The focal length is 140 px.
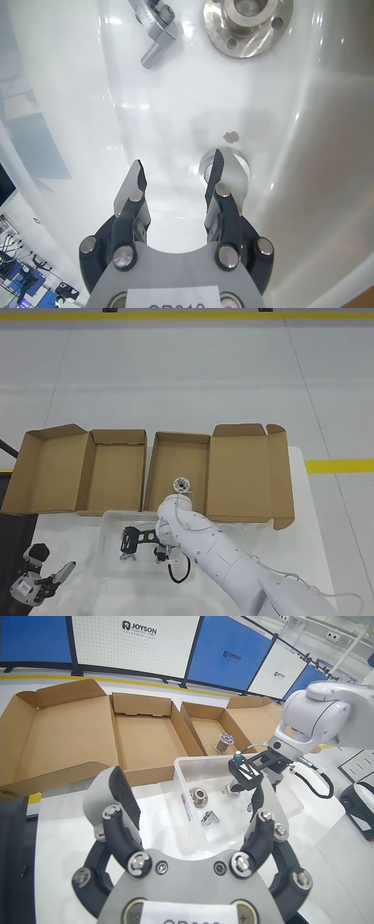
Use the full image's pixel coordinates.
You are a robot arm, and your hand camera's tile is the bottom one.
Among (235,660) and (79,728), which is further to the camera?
(235,660)

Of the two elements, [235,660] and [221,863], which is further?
[235,660]

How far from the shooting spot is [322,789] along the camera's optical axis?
0.547 metres

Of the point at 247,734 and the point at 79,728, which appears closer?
the point at 79,728

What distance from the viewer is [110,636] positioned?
1.356 m

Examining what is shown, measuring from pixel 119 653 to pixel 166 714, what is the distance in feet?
5.257

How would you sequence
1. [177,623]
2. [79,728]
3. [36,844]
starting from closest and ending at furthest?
[36,844] < [79,728] < [177,623]

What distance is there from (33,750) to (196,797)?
1.371ft

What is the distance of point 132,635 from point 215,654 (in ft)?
3.433

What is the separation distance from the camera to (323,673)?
268.3 centimetres

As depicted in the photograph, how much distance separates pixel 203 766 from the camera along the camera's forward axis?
1.240 ft

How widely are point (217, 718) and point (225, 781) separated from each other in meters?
0.358

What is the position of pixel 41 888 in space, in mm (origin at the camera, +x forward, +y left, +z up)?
(201, 235, -194)

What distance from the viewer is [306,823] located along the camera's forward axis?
0.420 metres

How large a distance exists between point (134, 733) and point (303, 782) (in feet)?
2.223

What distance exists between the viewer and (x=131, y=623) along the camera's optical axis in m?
1.323

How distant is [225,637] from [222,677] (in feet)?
1.552

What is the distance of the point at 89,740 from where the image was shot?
1.101 feet

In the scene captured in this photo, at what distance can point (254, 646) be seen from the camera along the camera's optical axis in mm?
1843

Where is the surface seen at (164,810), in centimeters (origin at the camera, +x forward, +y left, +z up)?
(33.9, 4.7, -9.6)

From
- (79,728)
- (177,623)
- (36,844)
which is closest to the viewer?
(36,844)

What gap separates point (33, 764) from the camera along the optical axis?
0.295 metres

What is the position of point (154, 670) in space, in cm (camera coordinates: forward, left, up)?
(172.2, 37.0, 127.8)
